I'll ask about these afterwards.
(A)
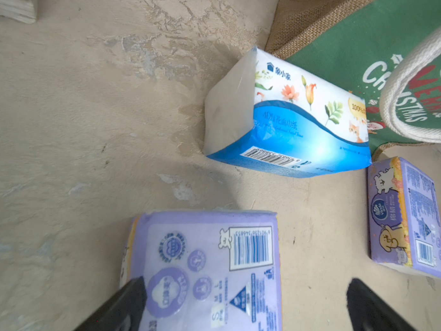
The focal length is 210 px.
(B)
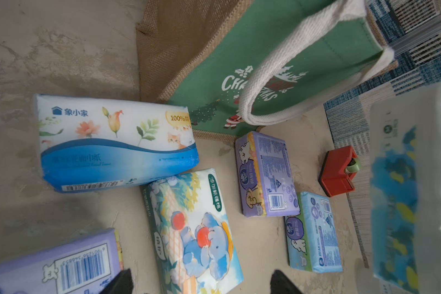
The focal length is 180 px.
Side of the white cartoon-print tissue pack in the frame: left.
